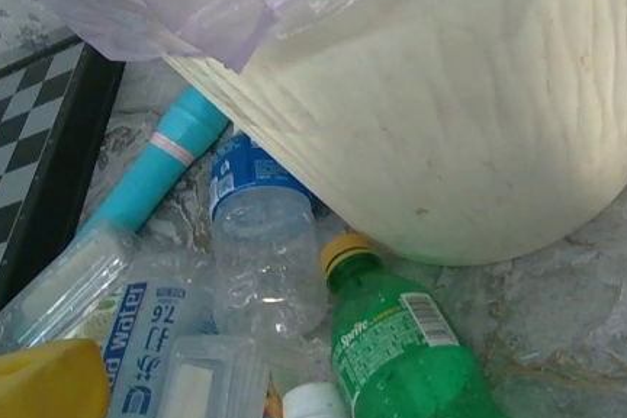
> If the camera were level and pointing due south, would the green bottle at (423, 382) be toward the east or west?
West.
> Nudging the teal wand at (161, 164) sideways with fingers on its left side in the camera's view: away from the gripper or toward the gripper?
Toward the gripper.
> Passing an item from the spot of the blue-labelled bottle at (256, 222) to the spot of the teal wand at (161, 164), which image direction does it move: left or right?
Left.
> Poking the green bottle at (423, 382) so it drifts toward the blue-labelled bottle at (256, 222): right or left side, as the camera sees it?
Right.
